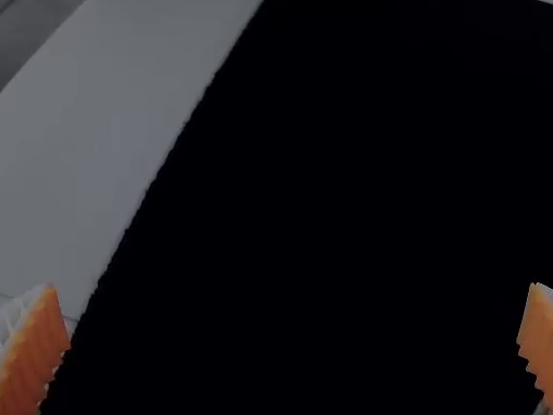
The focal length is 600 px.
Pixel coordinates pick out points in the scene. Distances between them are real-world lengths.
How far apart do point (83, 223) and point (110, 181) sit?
0.04m

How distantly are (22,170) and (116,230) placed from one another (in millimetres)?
111

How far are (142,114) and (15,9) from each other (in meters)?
2.06

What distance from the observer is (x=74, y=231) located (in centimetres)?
39.6

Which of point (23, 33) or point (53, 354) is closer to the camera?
point (53, 354)

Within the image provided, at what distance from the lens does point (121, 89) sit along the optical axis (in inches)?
19.87

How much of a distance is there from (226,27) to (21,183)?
10.46 inches

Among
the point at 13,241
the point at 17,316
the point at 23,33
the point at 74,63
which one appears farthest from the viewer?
the point at 23,33

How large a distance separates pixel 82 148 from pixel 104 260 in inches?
4.58

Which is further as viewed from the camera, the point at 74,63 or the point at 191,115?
the point at 74,63

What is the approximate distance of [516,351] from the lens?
0.33 meters

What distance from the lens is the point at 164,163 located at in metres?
0.43

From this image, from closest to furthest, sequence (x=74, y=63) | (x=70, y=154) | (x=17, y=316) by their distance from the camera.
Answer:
(x=17, y=316), (x=70, y=154), (x=74, y=63)

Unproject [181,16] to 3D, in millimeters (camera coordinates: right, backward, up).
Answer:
(-100, -592, 199)

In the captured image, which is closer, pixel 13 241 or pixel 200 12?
pixel 13 241

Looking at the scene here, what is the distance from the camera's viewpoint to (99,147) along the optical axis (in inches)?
17.87

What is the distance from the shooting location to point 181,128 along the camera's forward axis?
1.533 ft

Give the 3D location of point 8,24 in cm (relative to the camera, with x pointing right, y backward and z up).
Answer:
(-108.0, -205.2, 72.5)

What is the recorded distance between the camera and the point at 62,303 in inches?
14.01

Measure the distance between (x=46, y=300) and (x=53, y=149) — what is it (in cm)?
36.9

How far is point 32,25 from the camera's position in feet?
6.69

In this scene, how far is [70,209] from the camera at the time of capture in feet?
1.34

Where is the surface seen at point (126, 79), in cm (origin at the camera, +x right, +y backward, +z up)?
(-13.6, -51.4, 11.4)
